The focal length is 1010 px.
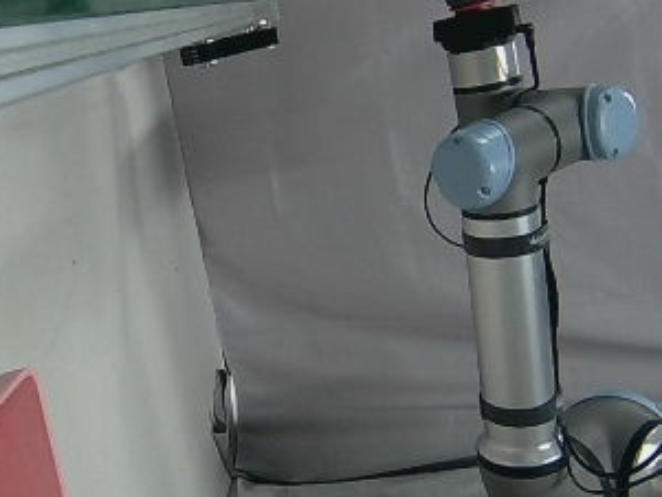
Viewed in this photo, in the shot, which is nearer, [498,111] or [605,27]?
[498,111]

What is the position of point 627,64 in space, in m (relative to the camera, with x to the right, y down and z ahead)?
(0.404, -0.252, 1.449)

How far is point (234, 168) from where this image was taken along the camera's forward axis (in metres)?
1.495

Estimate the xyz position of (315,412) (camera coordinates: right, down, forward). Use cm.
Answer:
(-2.5, 25.3, 157.3)

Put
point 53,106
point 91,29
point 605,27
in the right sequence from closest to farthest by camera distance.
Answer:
point 91,29
point 53,106
point 605,27

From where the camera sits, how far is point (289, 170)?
149.0 cm

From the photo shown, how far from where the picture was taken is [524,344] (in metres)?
1.043

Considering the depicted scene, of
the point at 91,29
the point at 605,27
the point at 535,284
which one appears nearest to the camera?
the point at 91,29

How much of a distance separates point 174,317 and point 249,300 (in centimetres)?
26.0

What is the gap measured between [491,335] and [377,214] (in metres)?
0.479

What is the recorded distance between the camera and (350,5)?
1428 mm

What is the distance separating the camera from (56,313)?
844 mm

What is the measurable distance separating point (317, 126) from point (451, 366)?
0.414 meters

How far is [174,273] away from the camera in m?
1.336

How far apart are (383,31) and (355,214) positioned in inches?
10.38

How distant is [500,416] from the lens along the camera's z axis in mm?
1076

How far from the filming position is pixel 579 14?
56.57 inches

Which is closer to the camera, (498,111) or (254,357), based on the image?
(498,111)

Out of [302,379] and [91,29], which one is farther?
[302,379]

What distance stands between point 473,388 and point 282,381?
0.946 ft

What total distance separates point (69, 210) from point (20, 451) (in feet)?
1.470

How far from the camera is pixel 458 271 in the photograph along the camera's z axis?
4.982ft

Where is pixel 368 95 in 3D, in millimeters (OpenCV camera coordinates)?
(52, -217, 1457)
